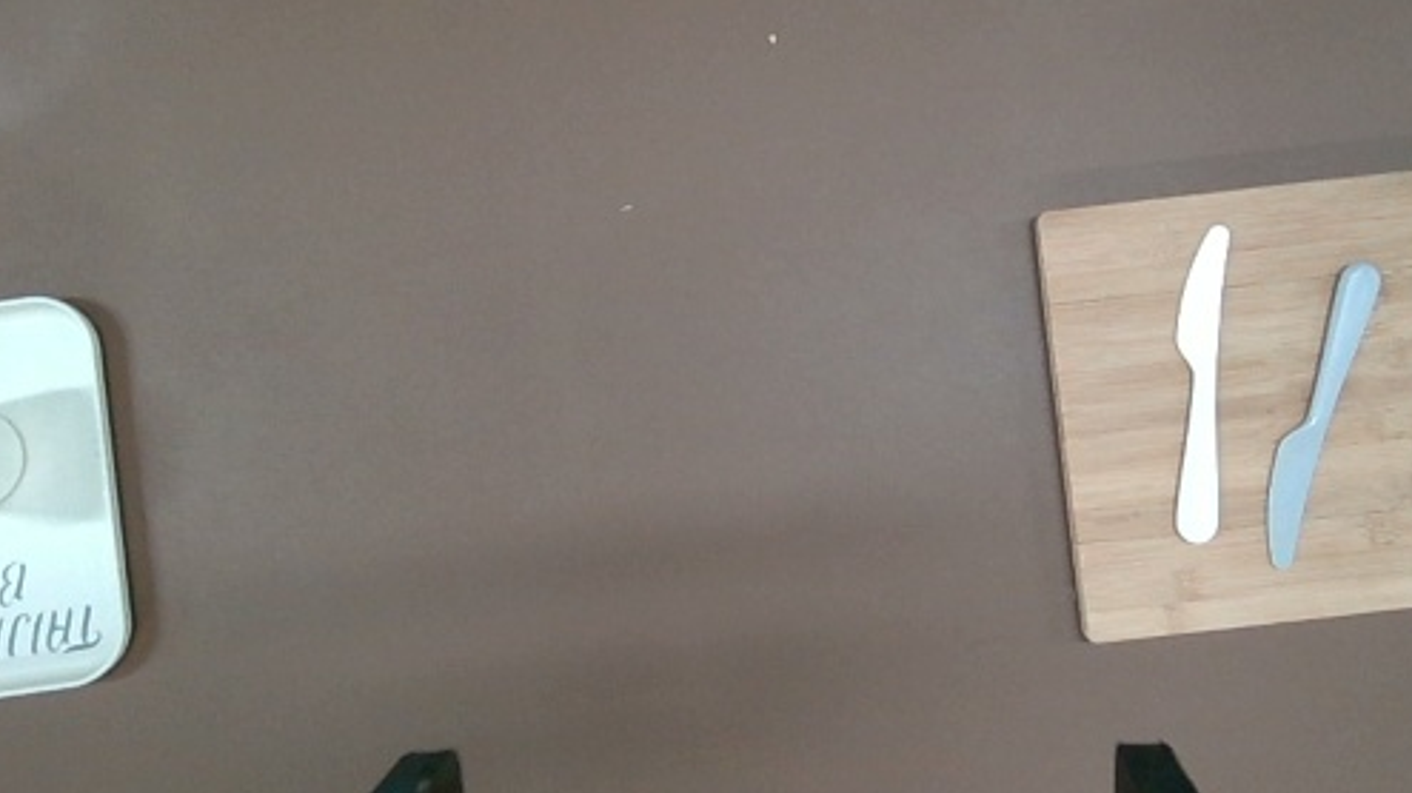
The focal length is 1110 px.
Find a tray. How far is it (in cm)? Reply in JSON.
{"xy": [27, 620], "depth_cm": 61.7}
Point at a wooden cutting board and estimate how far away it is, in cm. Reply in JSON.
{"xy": [1367, 560], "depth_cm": 60.3}
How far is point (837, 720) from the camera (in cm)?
61.4
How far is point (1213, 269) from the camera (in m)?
0.608
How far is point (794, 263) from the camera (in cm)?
62.5
